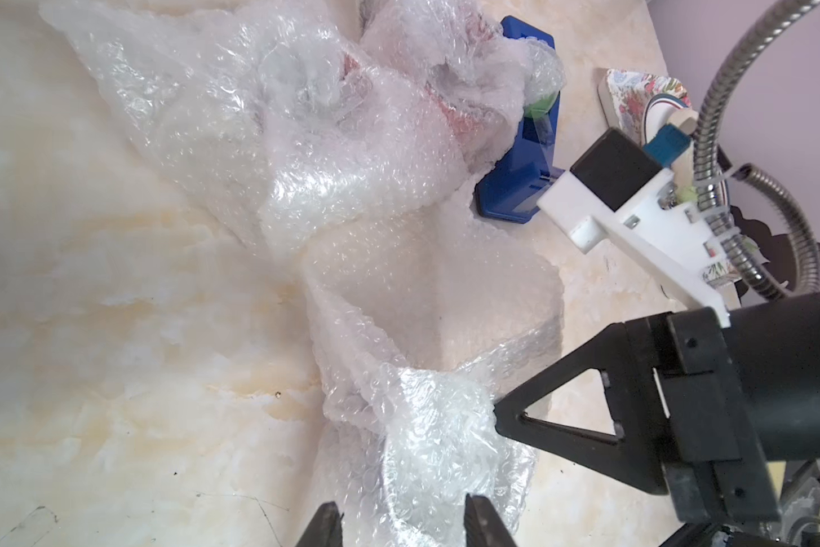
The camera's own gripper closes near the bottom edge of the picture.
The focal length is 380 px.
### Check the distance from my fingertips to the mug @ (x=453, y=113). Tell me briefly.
About 232 mm.

